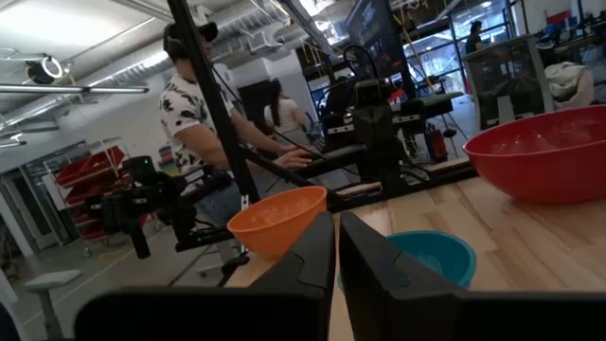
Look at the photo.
Q1. Is the blue bowl seen at [447, 255] on the left or right of the gripper as seen in the photo?
A1. right

Q2. Is the blue bowl seen at [447, 255] beyond where the jaws end up after a 0.33 m advance along their pointing direction? Answer yes or no.
A2. No

Q3. State the up/down offset of the blue bowl seen at [447, 255] from the gripper's pointing line in the gripper's own frame. [m] Count up as positive.
A3. -0.167

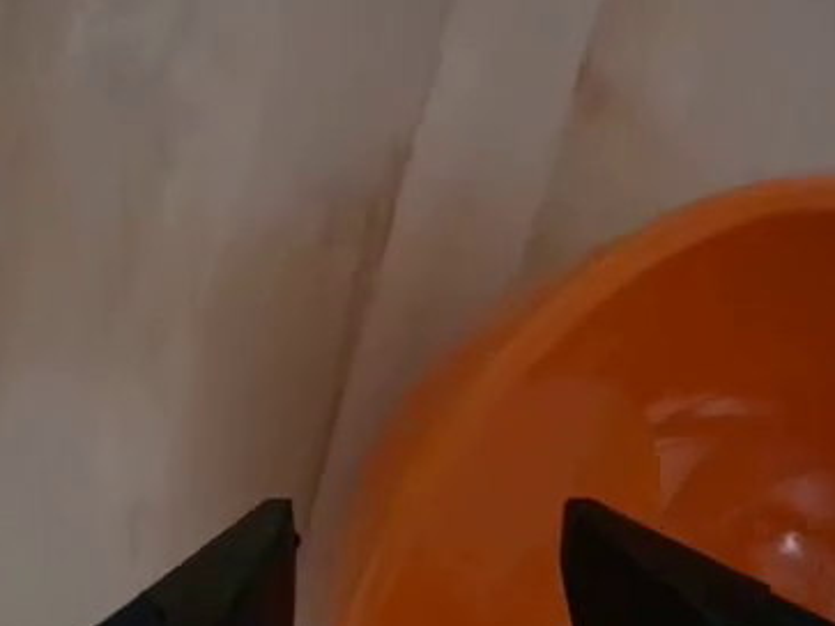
Q4. Is the orange bowl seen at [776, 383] on the left or right of the gripper as seen in the photo?
A4. right

Q5. Is the orange bowl beyond where the jaws end up after a 0.063 m advance along their pointing direction? Answer yes or no.
A5. Yes

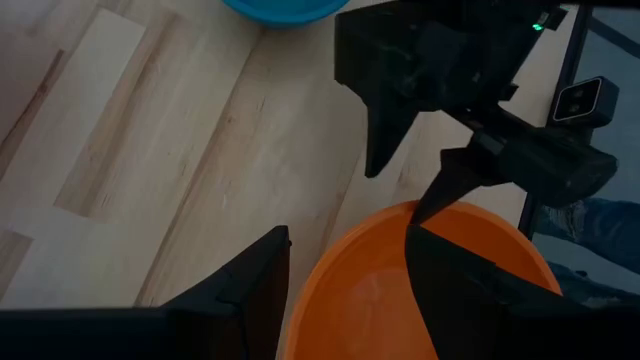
Q6. Is the orange bowl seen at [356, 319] on the left or right of the gripper as seen in the photo?
A6. right

Q7. Is the orange bowl beyond where the jaws end up after a 0.1 m advance along their pointing direction? Answer yes or no.
A7. Yes

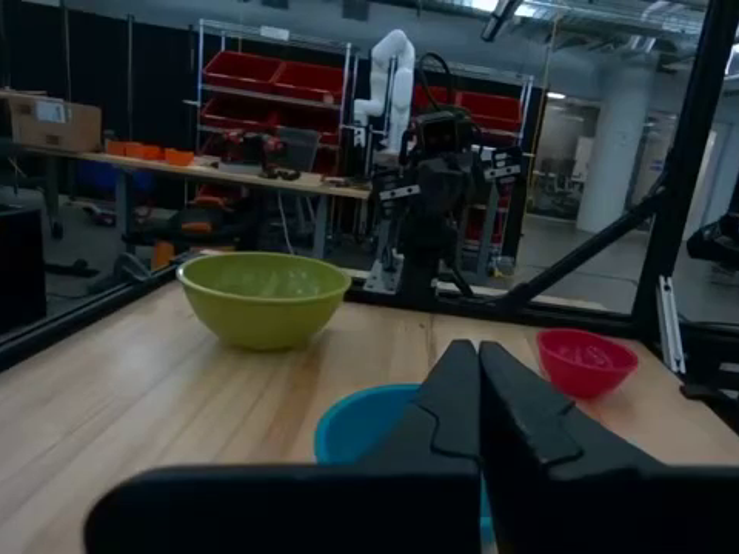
Q8. Is the blue bowl seen at [359, 420] on the left or right of the gripper as seen in the photo?
A8. left

Q9. Is the blue bowl seen at [359, 420] beyond where the jaws end up after a 0.13 m advance along their pointing direction? Answer yes or no.
A9. Yes

